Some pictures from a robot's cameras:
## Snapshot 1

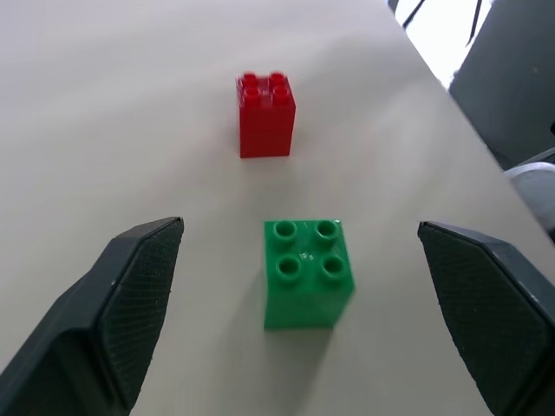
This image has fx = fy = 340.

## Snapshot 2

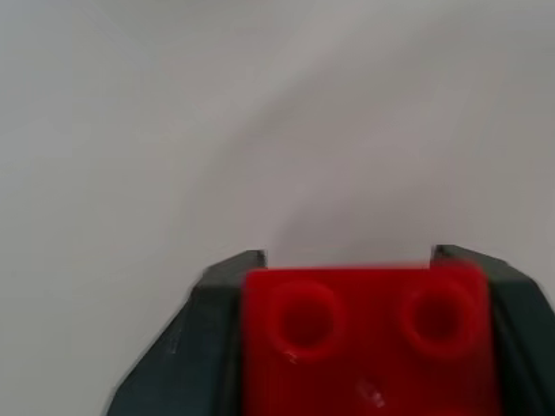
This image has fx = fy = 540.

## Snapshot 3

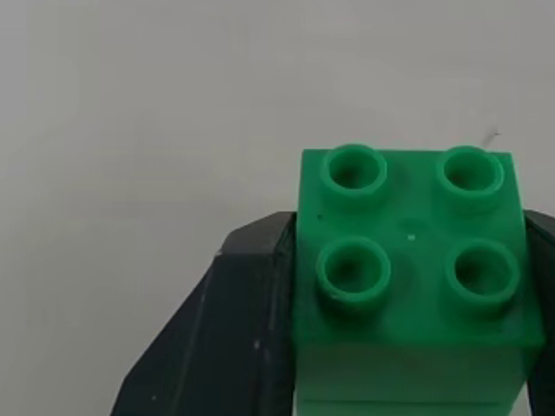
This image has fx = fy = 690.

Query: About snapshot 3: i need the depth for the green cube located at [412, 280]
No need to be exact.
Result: 9 centimetres, roughly.
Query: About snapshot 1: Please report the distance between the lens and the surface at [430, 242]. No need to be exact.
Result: Somewhere near 10 centimetres.
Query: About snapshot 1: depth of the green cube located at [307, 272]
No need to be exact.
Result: Somewhere near 12 centimetres.
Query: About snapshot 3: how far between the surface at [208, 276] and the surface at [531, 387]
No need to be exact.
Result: ~4 centimetres
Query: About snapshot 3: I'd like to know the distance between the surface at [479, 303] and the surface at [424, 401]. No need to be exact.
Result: 2 centimetres or so.
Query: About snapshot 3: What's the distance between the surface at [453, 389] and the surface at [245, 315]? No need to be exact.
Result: Roughly 4 centimetres.
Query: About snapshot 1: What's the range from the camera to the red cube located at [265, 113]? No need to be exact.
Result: It's 19 centimetres away.
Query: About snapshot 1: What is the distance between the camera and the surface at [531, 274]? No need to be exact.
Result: It's 7 centimetres away.
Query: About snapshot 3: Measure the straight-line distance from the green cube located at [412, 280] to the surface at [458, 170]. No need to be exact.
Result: Best guess: 2 centimetres.
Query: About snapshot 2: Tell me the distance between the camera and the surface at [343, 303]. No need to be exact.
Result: It's roughly 7 centimetres from the lens.
